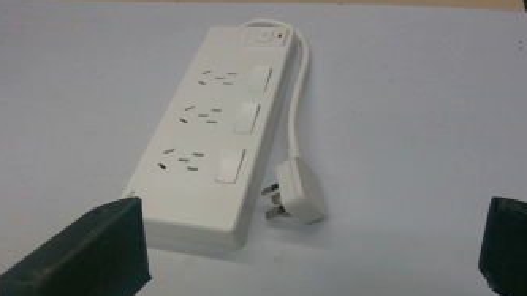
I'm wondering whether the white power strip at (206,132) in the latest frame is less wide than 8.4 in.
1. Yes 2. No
1.
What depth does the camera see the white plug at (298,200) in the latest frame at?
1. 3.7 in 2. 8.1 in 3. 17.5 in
2.
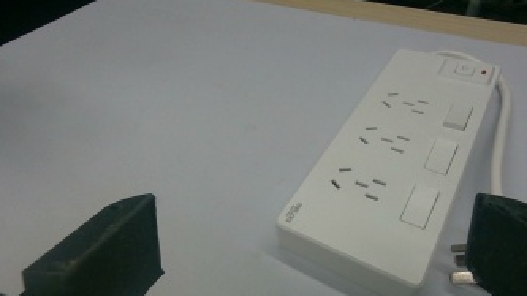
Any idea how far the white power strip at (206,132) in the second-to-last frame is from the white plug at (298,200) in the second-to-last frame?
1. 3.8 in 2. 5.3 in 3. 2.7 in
1.
